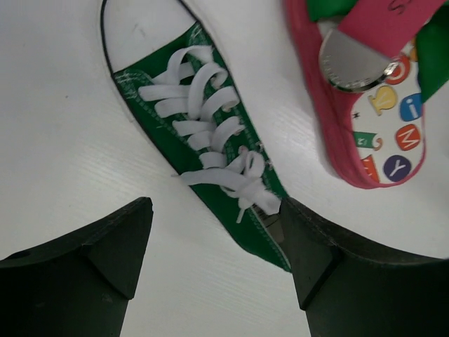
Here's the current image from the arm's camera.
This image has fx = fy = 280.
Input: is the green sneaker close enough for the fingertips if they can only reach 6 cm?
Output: No.
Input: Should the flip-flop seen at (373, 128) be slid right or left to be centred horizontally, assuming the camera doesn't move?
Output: Left.
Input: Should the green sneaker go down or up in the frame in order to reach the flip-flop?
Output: Down.
